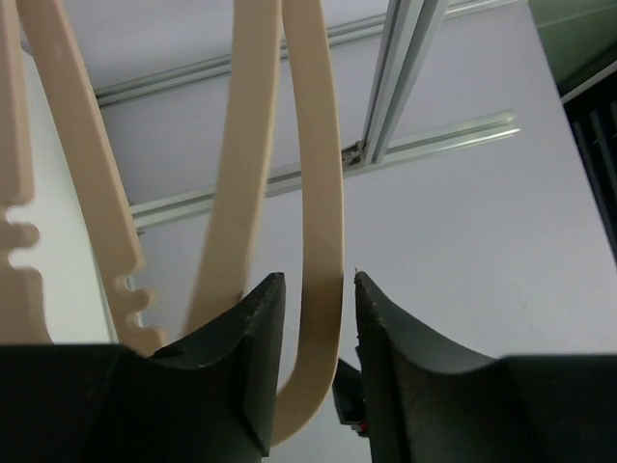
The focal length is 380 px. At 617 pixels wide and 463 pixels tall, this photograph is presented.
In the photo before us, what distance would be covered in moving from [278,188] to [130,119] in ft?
1.41

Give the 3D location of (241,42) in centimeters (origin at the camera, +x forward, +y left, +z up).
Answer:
(13.2, 2.3, 6.6)

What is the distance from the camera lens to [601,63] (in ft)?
5.80

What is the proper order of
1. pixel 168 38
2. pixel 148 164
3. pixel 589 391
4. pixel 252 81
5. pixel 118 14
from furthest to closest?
pixel 148 164
pixel 168 38
pixel 118 14
pixel 252 81
pixel 589 391

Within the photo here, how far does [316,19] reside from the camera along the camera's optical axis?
13.8 cm

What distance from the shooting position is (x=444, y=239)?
0.75 metres

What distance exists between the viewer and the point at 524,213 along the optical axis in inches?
29.48

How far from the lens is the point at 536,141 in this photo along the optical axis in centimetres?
75.9

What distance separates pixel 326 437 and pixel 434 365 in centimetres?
76.1

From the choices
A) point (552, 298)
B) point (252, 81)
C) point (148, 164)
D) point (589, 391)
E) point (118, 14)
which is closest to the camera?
point (589, 391)

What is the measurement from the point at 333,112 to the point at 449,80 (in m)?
0.76

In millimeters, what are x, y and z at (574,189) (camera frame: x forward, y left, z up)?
(747, -537, 85)

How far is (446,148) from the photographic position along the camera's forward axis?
2.007 feet

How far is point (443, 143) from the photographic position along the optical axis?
0.61 m

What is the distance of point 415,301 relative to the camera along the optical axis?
74.7 centimetres

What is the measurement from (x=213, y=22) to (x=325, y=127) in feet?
2.16

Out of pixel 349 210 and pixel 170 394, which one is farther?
pixel 349 210

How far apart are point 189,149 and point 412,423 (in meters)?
0.82

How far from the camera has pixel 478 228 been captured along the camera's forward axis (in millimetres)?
752

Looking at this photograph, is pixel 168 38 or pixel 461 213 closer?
pixel 168 38

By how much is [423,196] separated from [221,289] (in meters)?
0.69

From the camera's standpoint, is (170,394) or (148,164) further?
(148,164)

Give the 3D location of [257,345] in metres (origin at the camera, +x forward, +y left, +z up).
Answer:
(0.094, 0.013, -0.029)
